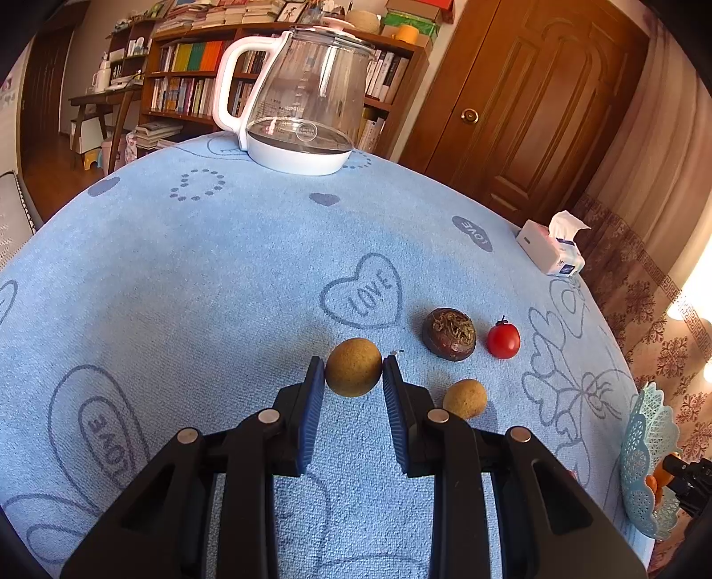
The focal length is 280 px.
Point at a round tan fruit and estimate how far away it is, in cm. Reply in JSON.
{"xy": [354, 368], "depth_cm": 11.5}
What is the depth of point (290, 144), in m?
0.275
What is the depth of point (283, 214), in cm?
22.9
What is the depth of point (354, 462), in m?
0.114
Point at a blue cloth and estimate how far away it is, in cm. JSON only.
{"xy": [223, 276], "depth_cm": 16.3}
